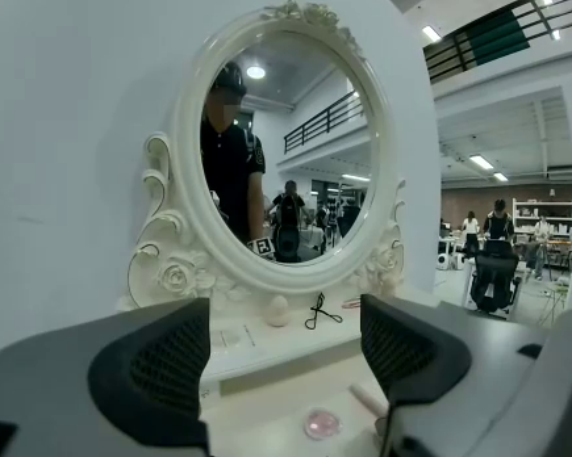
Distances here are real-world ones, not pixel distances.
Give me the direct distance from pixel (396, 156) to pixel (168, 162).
around 55.2 cm

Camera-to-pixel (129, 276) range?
around 27.5 cm

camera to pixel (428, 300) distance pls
around 46.4 cm

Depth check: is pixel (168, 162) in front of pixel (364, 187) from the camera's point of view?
yep

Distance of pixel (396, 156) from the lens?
around 49.1 cm

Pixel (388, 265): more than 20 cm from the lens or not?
yep

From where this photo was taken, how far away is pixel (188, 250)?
around 31.5 cm

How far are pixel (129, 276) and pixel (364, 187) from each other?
around 57.4 cm

